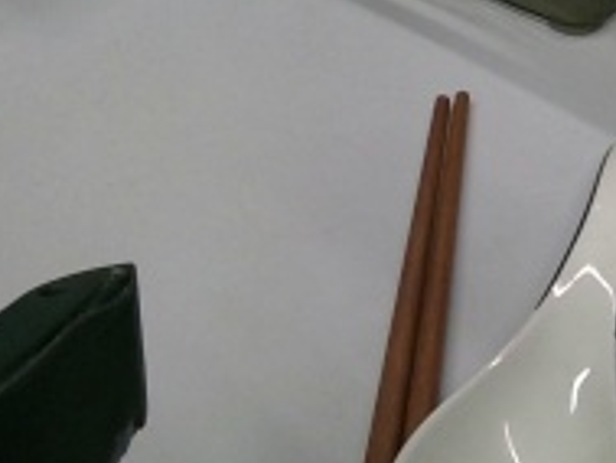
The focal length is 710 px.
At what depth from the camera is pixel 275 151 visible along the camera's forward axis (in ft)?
0.704

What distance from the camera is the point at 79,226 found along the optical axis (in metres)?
0.210

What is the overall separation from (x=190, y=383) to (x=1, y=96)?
144 mm

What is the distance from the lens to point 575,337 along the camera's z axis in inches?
5.62

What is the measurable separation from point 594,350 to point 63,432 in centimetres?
10.7

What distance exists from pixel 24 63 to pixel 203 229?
11.7 cm

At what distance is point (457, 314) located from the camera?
0.165 metres

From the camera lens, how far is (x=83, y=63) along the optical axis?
26.3 centimetres

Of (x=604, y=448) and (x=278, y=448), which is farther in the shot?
(x=278, y=448)

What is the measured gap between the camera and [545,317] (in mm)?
147

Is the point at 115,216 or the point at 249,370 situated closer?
the point at 249,370

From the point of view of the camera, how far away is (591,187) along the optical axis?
0.598 feet

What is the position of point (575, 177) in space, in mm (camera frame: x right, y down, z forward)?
(73, -15, 186)

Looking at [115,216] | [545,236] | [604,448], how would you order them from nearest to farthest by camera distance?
[604,448], [545,236], [115,216]

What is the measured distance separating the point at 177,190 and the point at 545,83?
0.115 metres

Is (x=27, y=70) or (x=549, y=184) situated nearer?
(x=549, y=184)

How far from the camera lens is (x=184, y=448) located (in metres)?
0.159

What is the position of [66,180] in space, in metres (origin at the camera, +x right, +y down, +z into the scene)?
(-0.071, -0.015, 0.223)

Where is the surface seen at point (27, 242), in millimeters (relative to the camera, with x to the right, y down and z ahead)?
(-77, 3, 210)

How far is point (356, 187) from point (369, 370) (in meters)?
0.058

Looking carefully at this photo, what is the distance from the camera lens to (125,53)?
26.3cm

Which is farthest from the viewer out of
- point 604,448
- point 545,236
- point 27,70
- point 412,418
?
point 27,70

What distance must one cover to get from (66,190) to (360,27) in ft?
0.360
